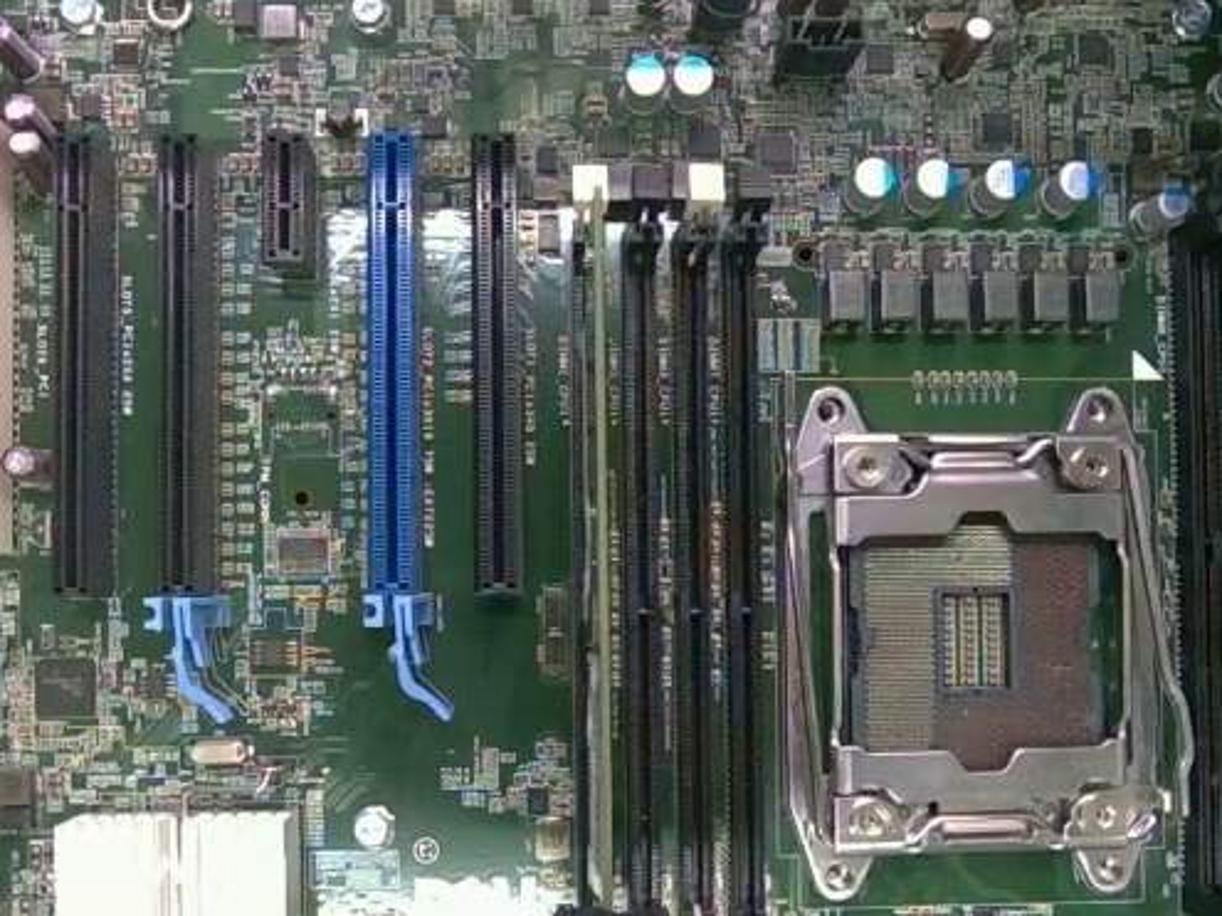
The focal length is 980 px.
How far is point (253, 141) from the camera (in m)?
0.199
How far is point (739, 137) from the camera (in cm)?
20.1
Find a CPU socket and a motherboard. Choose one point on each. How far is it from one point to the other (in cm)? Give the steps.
CPU socket: pixel (981, 680), depth ~ 19.7 cm
Motherboard: pixel (455, 458), depth ~ 19.8 cm
Gap across the image ~ 11.6 cm
Depth gap = 19.8 - 19.7 = 0.1 cm
Distance = sqrt(gap across the image**2 + depth gap**2) = sqrt(11.6**2 + 0.1**2) = 11.6 cm
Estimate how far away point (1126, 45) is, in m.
0.203
